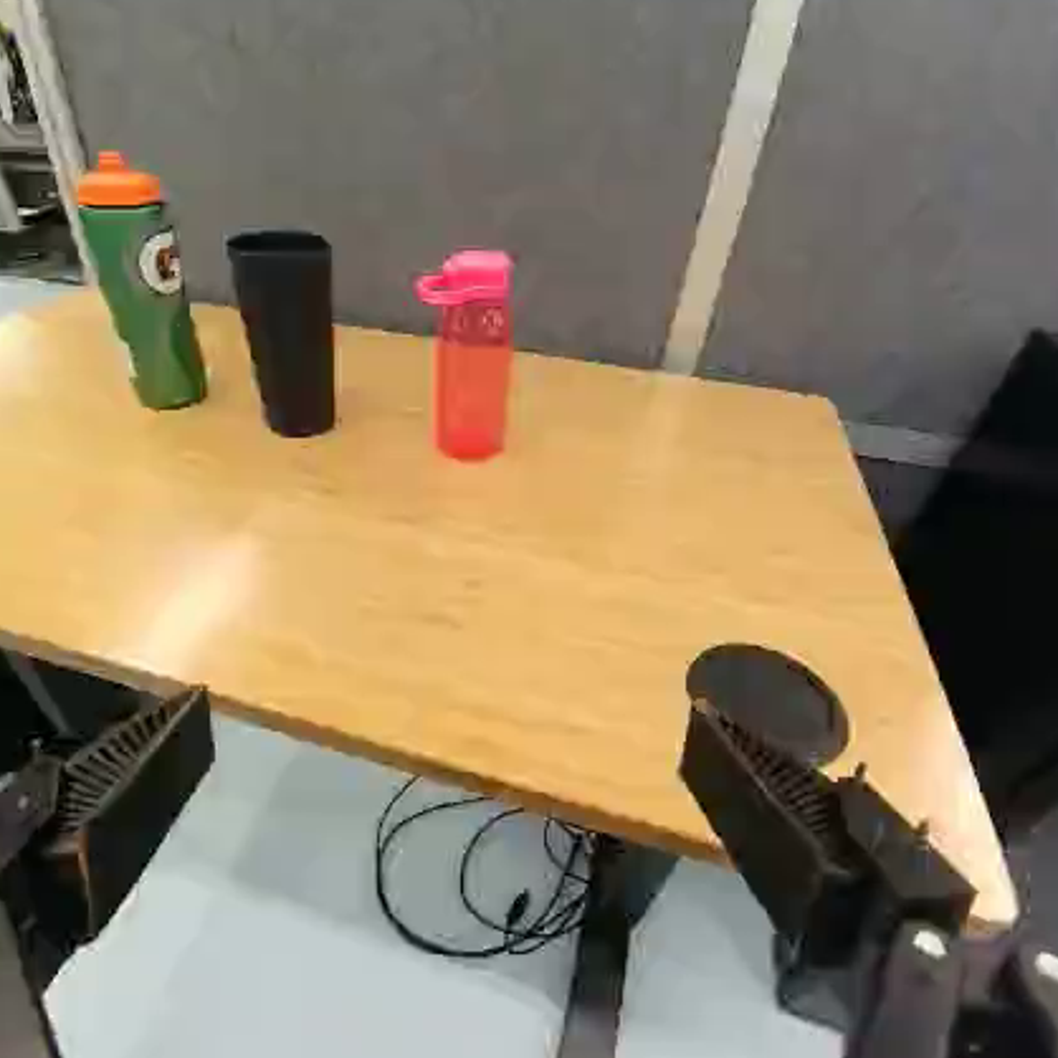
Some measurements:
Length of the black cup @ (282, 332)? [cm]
18.5
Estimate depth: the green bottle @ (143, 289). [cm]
56.4
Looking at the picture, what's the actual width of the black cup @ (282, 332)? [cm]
7.6
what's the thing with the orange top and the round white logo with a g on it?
it's a green squeeze-style sports bottle.
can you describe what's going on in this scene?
a gripper with two dark ribbed fingers is reaching toward a wooden table with a few drink containers standing near the back edge and a flat dark disc near the front right. there's a grey partition behind the table and some loose black cable on the floor underneath.
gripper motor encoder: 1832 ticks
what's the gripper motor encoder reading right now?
1832 ticks
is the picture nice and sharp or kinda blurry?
it's kinda soft and blurry, with fine details smeared out.
